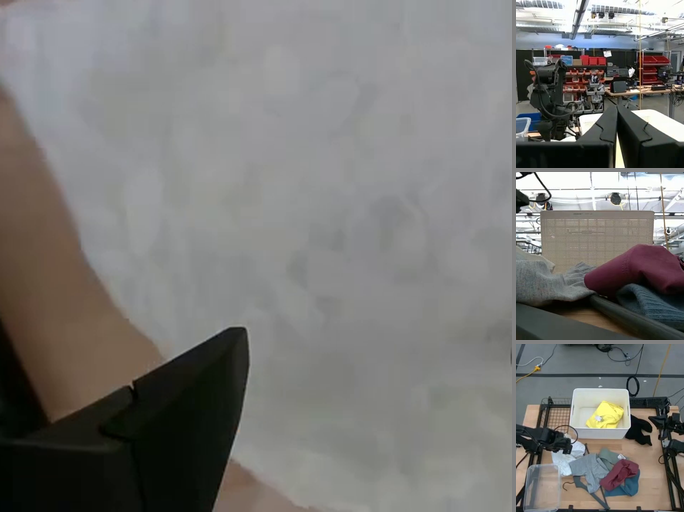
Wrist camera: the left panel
At what distance from the camera does the white cloth at 372,213 appear? Answer: From the lens, the white cloth at 372,213 is about 203 mm away.
What's the distance from my viewpoint to the spot at pixel 64,125? Answer: From where the picture was taken, the spot at pixel 64,125 is about 209 mm away.
What's the depth to the spot at pixel 220,227? Answer: From the viewpoint of this photo, the spot at pixel 220,227 is 214 mm away.
Depth to the spot at pixel 461,95, please. Answer: In this image, the depth of the spot at pixel 461,95 is roughly 183 mm.
What's the camera depth reading for the spot at pixel 450,53? Answer: The spot at pixel 450,53 is at a depth of 179 mm.
How much distance separates the camera from the spot at pixel 264,129? Answer: In camera coordinates, the spot at pixel 264,129 has a depth of 198 mm.
Compute the depth of the spot at pixel 382,124 in camera coordinates. Answer: The camera sees the spot at pixel 382,124 at a depth of 191 mm.
